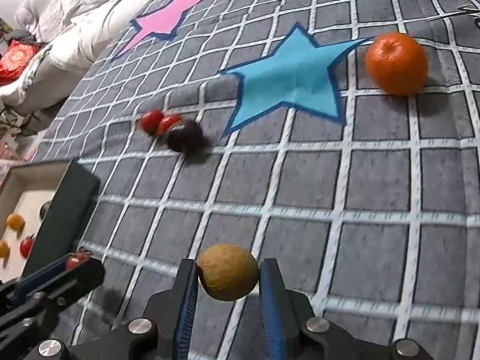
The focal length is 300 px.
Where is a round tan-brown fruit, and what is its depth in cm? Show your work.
Position in the image: (228, 271)
Opposite edges: (223, 243), (234, 301)
Apparent size = sqrt((234 - 223)^2 + (301 - 243)^2) = 59 px
True size ≈ 2.4 cm
Distance = focal length * true size / apparent size = 300 * 2.4 / 59 = 12.2 cm
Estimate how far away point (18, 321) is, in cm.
11.1
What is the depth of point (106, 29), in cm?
113.4
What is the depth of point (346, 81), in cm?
17.9
